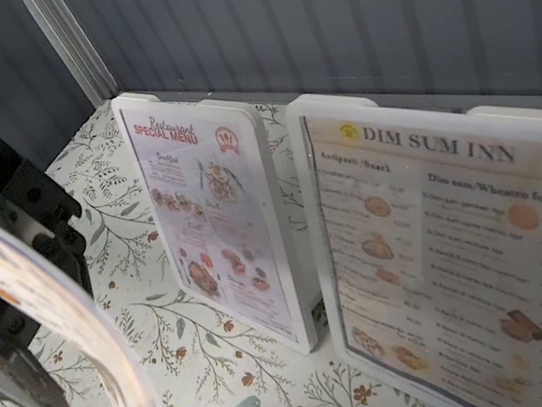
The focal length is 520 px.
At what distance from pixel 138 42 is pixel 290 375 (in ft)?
1.913

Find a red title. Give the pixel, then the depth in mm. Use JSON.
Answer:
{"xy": [167, 132], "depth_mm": 425}

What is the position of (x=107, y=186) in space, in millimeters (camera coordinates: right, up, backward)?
(-248, 24, -748)

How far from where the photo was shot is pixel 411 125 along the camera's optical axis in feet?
1.004

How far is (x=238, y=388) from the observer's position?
47.7 centimetres

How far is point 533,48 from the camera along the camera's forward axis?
565 millimetres

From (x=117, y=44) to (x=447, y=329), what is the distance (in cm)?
70.1

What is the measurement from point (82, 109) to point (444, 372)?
774 mm

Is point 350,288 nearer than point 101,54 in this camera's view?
Yes

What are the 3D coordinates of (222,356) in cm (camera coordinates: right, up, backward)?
(-5.0, -13.1, -50.3)

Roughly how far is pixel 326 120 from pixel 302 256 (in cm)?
19.9

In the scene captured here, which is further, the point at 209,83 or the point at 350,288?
the point at 209,83

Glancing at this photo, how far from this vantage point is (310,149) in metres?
0.358

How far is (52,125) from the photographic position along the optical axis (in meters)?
0.891

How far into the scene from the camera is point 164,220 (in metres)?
0.504

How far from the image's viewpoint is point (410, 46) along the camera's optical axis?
0.620 metres

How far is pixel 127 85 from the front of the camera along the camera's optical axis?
94.8 cm

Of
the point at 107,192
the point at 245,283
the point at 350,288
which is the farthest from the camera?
the point at 107,192
